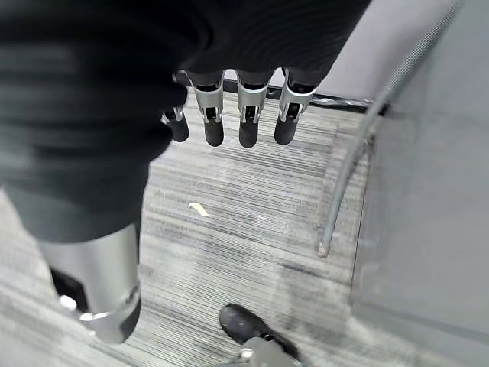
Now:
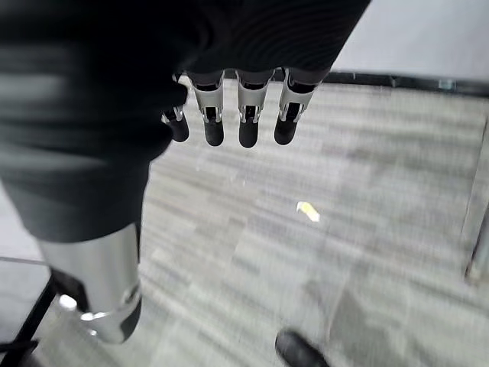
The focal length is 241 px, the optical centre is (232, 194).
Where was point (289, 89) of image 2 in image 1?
on the gripper
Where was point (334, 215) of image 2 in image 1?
[220, 211]
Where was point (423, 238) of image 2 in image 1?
[287, 225]
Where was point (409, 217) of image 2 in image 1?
[277, 208]
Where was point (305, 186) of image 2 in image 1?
[197, 186]
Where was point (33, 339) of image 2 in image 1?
out of view
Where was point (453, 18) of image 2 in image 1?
hidden
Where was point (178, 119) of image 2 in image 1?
on the gripper
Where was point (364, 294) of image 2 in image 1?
[242, 278]
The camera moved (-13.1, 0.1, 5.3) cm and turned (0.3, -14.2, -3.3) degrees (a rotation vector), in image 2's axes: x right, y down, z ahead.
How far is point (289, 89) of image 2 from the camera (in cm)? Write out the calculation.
Same point in image 1: it moves with the camera, so can't triangulate
Estimated depth ≈ 12.6 cm
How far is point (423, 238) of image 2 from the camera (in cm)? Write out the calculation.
Same point in image 1: (287, 225)
Lens distortion: small
Corrected for the turn = (287, 225) rotated by (-0.3, 14.2, 3.3) degrees = (353, 235)
Parallax in x = 353 - 423 = -70 px
Pixels from centre = 353 - 232 = 121 px
Depth = (focal length * move right - pixels from centre * move ahead) / parallax = (241 * (-13.1) - 121 * 5.3) / (-70) = (-3157.1 - 641.3) / (-70) = -3798.4 / (-70) = 54.3 cm
